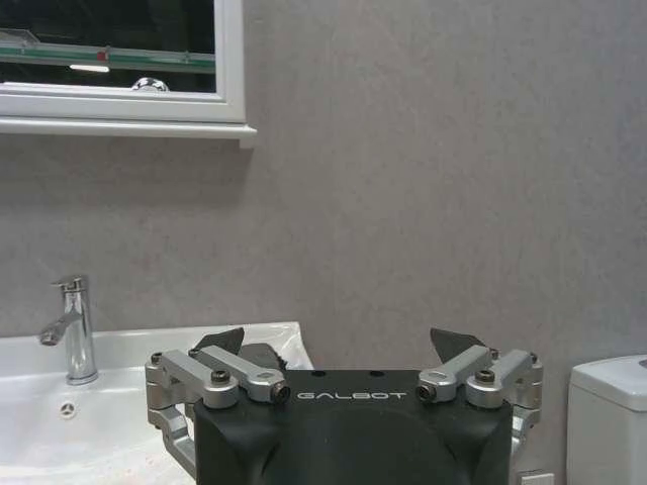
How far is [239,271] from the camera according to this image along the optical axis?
82.4cm

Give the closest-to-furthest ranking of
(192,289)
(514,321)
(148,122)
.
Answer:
(148,122), (192,289), (514,321)

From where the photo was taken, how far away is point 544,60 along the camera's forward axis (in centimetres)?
92.6

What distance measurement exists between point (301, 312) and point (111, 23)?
25.39 inches

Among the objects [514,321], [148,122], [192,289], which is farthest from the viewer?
[514,321]

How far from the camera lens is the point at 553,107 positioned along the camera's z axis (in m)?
0.937

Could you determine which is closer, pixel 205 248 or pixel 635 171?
pixel 205 248

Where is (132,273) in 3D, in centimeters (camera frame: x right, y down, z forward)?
(-36.9, 5.6, 78.4)

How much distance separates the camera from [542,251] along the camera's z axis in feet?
3.122

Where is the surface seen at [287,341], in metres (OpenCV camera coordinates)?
(-0.062, 0.194, 0.800)

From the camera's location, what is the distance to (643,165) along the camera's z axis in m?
0.989

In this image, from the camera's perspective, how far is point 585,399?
0.921 metres

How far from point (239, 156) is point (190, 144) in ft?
0.320

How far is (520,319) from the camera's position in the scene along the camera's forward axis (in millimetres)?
951

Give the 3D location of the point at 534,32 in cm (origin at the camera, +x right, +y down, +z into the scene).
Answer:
(50.7, -50.0, 91.7)

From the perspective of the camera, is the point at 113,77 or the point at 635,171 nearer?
the point at 113,77

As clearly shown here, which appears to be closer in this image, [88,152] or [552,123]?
[88,152]

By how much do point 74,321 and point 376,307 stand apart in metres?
0.590

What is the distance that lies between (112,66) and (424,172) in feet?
2.126

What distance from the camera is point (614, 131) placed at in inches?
38.18

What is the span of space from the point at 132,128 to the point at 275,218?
314 millimetres

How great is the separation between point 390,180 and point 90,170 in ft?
2.009

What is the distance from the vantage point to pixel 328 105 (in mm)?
841
